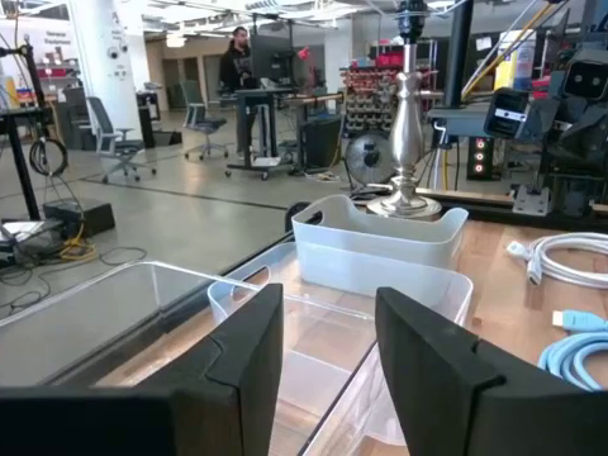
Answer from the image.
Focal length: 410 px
<question>Please tell me the depth of the surface at x=248, y=79 as seen from the camera. Use m. Number only.</question>
<answer>4.07</answer>
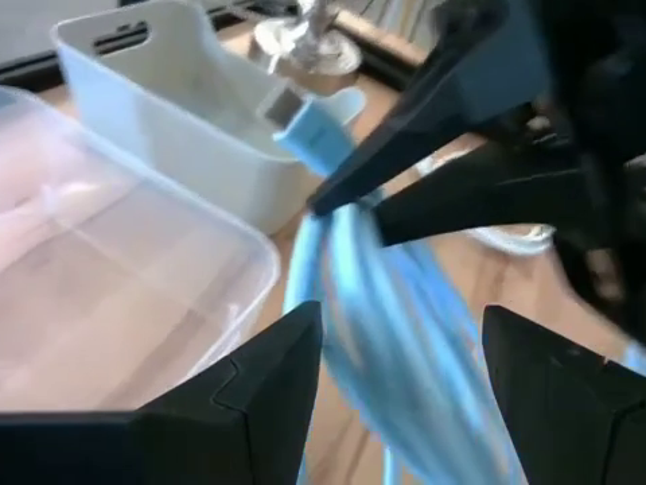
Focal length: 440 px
<question>Please tell me the depth of the surface at x=510, y=260 as seen from the camera. Use m. Number only.</question>
<answer>0.39</answer>
